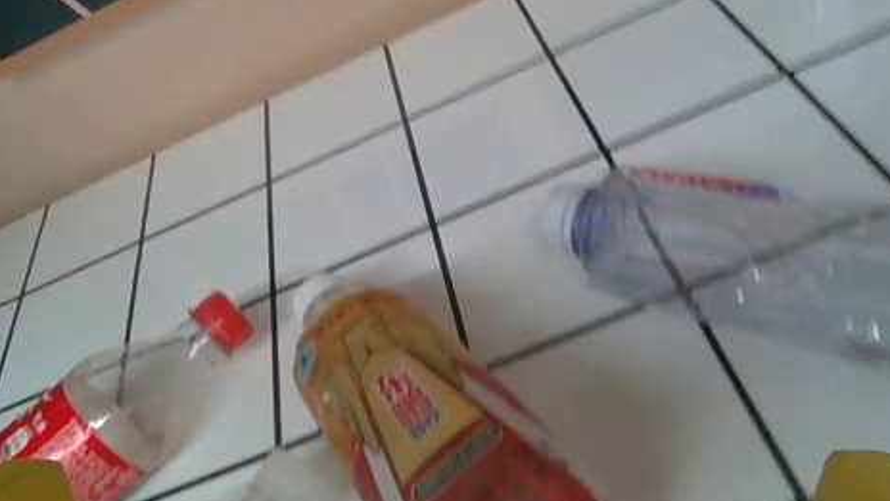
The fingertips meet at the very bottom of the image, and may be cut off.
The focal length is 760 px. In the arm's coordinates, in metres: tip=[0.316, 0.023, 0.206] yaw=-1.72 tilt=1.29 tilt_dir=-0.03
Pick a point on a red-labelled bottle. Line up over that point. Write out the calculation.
Red-labelled bottle: pixel (81, 438)
Where the gripper would land: below the image
Gap right in the image ≈ -0.229 m
Gap up in the image ≈ 0.130 m
Image right, in the arm's axes = (cos(yaw), sin(yaw)) = (cos(-1.72), sin(-1.72)) = (-0.149, -0.989)
Image up, in the arm's axes = (-sin(yaw), cos(yaw)) = (0.989, -0.149)
Move = gap right · image right + gap up · image up = -0.229 · (-0.149, -0.989) + 0.130 · (0.989, -0.149) = (0.163, 0.207) m
New position = tip + move = (0.316, 0.023) + (0.163, 0.207) = (0.479, 0.230) m
Distance to move = √(0.163² + 0.207²) = 0.263 m
Already lined up (within 0.02 m)? 0.263 ≥ 0.02, so no
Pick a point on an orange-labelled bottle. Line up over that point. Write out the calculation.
Orange-labelled bottle: pixel (455, 477)
Where the gripper would land: below the image
Gap right in the image ≈ -0.048 m
Gap up in the image ≈ 0.072 m
Image right, in the arm's axes = (cos(yaw), sin(yaw)) = (cos(-1.72), sin(-1.72)) = (-0.149, -0.989)
Image up, in the arm's axes = (-sin(yaw), cos(yaw)) = (0.989, -0.149)
Move = gap right · image right + gap up · image up = -0.048 · (-0.149, -0.989) + 0.072 · (0.989, -0.149) = (0.078, 0.037) m
New position = tip + move = (0.316, 0.023) + (0.078, 0.037) = (0.394, 0.060) m
Distance to move = √(0.078² + 0.037²) = 0.086 m
Already lined up (within 0.02 m)? 0.086 ≥ 0.02, so no
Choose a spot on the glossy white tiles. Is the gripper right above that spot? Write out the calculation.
Glossy white tiles: pixel (695, 73)
Where the gripper would land: below the image
Gap right in the image ≈ 0.077 m
Gap up in the image ≈ 0.306 m
Image right, in the arm's axes = (cos(yaw), sin(yaw)) = (cos(-1.72), sin(-1.72)) = (-0.149, -0.989)
Image up, in the arm's axes = (-sin(yaw), cos(yaw)) = (0.989, -0.149)
Move = gap right · image right + gap up · image up = 0.077 · (-0.149, -0.989) + 0.306 · (0.989, -0.149) = (0.291, -0.122) m
New position = tip + move = (0.316, 0.023) + (0.291, -0.122) = (0.607, -0.099) m
Distance to move = √(0.291² + (-0.122)²) = 0.316 m
Lined up (within 0.02 m)? 0.316 ≥ 0.02, so no
